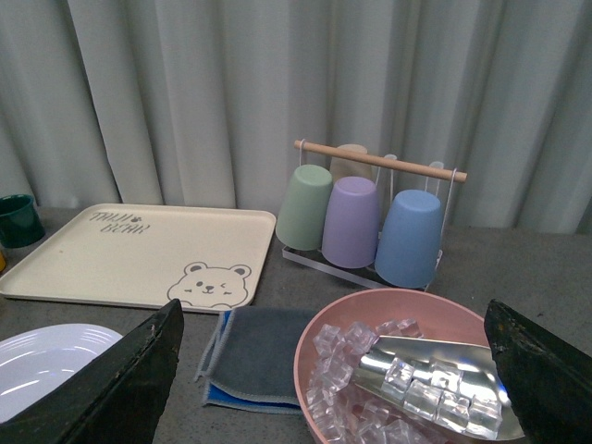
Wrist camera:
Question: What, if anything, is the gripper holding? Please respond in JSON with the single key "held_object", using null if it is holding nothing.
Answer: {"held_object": null}

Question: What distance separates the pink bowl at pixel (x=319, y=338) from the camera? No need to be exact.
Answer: It's about 354mm away.

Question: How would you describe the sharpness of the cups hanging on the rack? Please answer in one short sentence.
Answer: The cups appear reasonably sharp, with clearly visible outlines.

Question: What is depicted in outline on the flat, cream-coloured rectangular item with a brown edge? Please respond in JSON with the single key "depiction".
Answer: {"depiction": "bear face"}

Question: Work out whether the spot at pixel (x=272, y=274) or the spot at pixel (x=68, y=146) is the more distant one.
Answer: It would be the spot at pixel (x=68, y=146).

